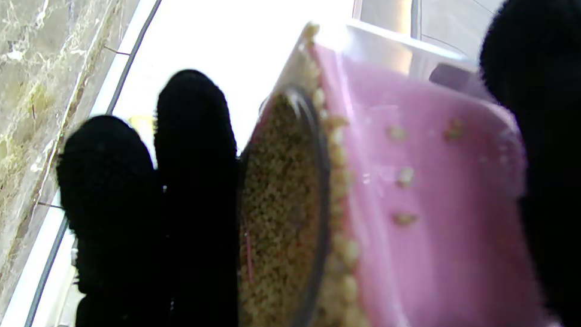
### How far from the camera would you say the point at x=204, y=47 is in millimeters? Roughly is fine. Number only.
534

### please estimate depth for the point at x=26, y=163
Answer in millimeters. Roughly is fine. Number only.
337

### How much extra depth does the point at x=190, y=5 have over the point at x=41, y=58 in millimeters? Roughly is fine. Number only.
239

